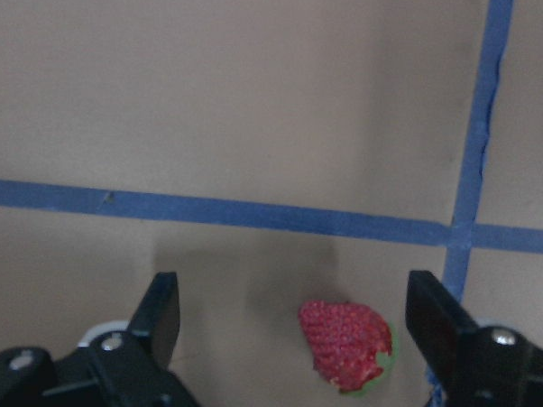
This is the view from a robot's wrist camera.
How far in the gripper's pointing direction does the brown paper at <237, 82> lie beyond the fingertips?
11 millimetres

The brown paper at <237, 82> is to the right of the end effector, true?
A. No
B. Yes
A. No

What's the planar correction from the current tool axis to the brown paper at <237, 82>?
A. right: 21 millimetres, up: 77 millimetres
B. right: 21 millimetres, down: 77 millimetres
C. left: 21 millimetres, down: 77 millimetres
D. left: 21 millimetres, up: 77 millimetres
D. left: 21 millimetres, up: 77 millimetres

